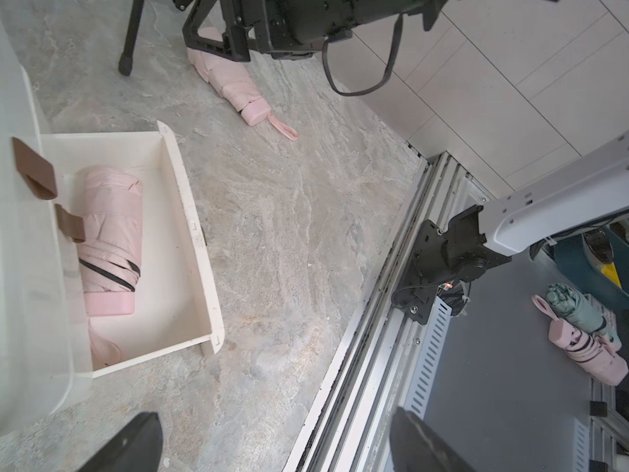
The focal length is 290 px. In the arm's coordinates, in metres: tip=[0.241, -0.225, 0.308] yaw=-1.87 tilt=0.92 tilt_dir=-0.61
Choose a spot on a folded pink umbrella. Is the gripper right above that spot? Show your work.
Folded pink umbrella: at (112, 232)
Going straight down, the gripper lands at: (186, 393)
Error right in the picture ≈ -0.103 m
Error up in the picture ≈ 0.157 m
Picture right, in the arm's axes = (cos(yaw), sin(yaw)) = (cos(-1.87), sin(-1.87)) = (-0.295, -0.956)
Picture up, in the arm's axes = (-sin(yaw), cos(yaw)) = (0.956, -0.295)
Move = error right × picture right + error up × picture up = -0.103 × (-0.295, -0.956) + 0.157 × (0.956, -0.295) = (0.180, 0.052) m
New position = tip + move = (0.241, -0.225) + (0.180, 0.052) = (0.421, -0.173) m
Length of the move = √(0.180² + 0.052²) = 0.187 m
Lined up (within 0.02 m)? 0.187 ≥ 0.02, so no
